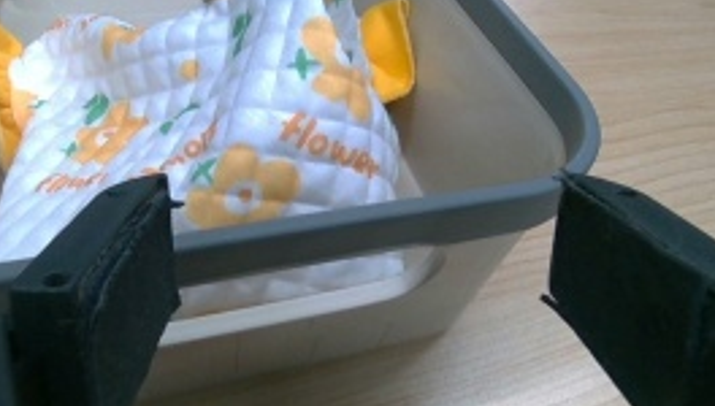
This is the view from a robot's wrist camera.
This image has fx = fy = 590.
Depth check: which is nearer the camera, pixel (264,285) or pixel (499,17)? Answer: Looks like pixel (264,285).
Find the depth of pixel (423,228). Report lengths in mm. Answer: I'd say 136 mm.
depth from camera for pixel (337,374)
Report lengths in mm. Answer: Roughly 200 mm from the viewpoint.
